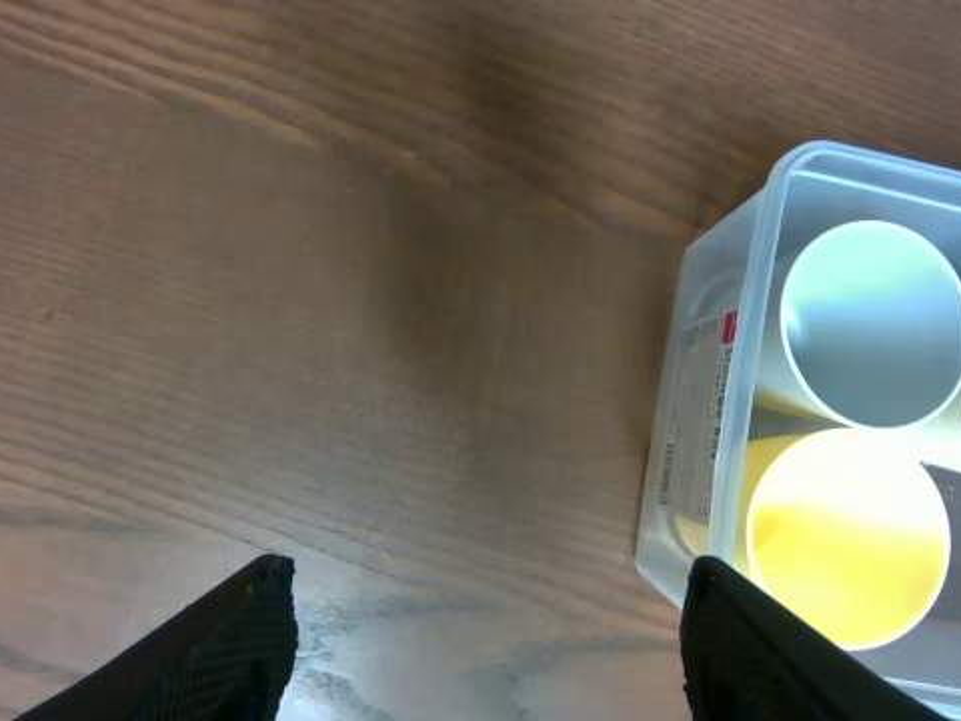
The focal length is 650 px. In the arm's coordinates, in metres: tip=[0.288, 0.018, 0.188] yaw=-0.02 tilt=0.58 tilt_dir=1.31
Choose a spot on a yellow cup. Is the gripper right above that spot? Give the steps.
Yellow cup: at (845, 511)
Spot straight below the gripper: (407, 485)
Error right in the image ≈ 0.161 m
Error up in the image ≈ -0.006 m
Image right, in the arm's axes = (cos(yaw), sin(yaw)) = (cos(-0.02), sin(-0.02)) = (1.000, -0.020)
Image up, in the arm's axes = (-sin(yaw), cos(yaw)) = (0.020, 1.000)
Move = error right · image right + error up · image up = 0.161 · (1.000, -0.020) + (-0.006) · (0.020, 1.000) = (0.161, -0.009) m
Target = tip + move = (0.288, 0.018) + (0.161, -0.009) = (0.449, 0.009) m
Length of the move = √(0.161² + (-0.009)²) = 0.161 m
Lined up (within 0.02 m)? 0.161 ≥ 0.02, so no
